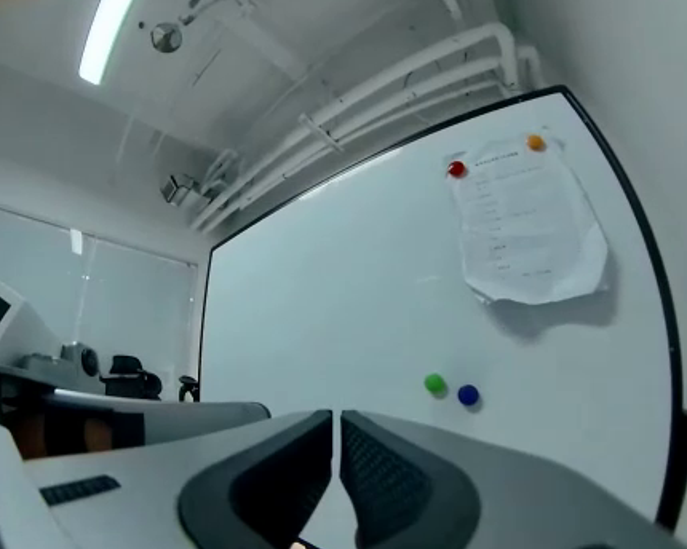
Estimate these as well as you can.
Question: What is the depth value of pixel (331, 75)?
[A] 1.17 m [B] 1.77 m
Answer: [B]

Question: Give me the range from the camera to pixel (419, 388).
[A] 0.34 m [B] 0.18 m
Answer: [A]

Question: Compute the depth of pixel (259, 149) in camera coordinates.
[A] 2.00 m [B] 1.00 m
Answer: [A]

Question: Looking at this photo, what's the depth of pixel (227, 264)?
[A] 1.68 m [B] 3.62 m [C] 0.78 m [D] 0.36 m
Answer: [C]

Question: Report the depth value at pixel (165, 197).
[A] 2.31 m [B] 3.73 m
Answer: [A]

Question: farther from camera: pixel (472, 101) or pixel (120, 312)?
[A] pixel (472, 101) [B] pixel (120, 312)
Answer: [B]

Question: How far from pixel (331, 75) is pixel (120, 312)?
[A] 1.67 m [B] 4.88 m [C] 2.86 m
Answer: [C]

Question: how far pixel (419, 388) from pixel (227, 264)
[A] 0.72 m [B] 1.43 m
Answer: [A]

